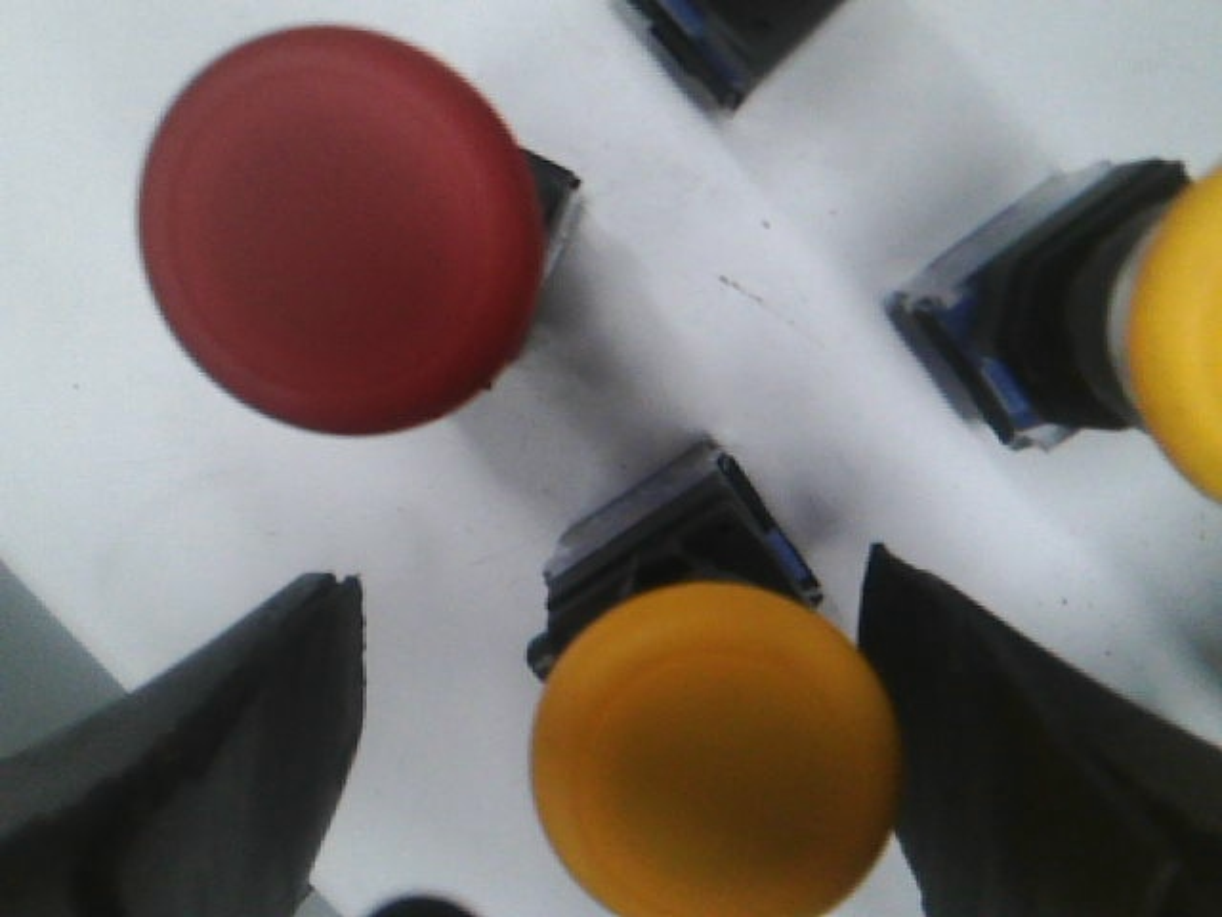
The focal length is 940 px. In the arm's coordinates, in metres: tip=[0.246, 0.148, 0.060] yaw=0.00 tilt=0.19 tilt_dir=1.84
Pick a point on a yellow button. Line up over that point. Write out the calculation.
Yellow button: at (715, 759)
Spot straight below the gripper: (609, 687)
Error right in the image ≈ 0.011 m
Error up in the image ≈ 0.003 m
Image right, in the arm's axes = (cos(yaw), sin(yaw)) = (cos(0.00), sin(0.00)) = (1.000, 0.000)
Image up, in the arm's axes = (-sin(yaw), cos(yaw)) = (0.000, 1.000)
Move = error right · image right + error up · image up = 0.011 · (1.000, 0.000) + 0.003 · (0.000, 1.000) = (0.011, 0.003) m
New position = tip + move = (0.246, 0.148) + (0.011, 0.003) = (0.257, 0.151) m
Distance to move = √(0.011² + 0.003²) = 0.011 m
Lined up to begin with (within 0.02 m)? 0.011 < 0.02, so yes
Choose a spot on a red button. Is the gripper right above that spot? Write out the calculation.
Red button: at (340, 220)
Spot straight below the gripper: (609, 687)
Error right in the image ≈ -0.026 m
Error up in the image ≈ 0.055 m
Image right, in the arm's axes = (cos(yaw), sin(yaw)) = (cos(0.00), sin(0.00)) = (1.000, 0.000)
Image up, in the arm's axes = (-sin(yaw), cos(yaw)) = (0.000, 1.000)
Move = error right · image right + error up · image up = -0.026 · (1.000, 0.000) + 0.055 · (0.000, 1.000) = (-0.026, 0.055) m
New position = tip + move = (0.246, 0.148) + (-0.026, 0.055) = (0.220, 0.203) m
Distance to move = √((-0.026)² + 0.055²) = 0.061 m
Lined up (within 0.02 m)? 0.061 ≥ 0.02, so no
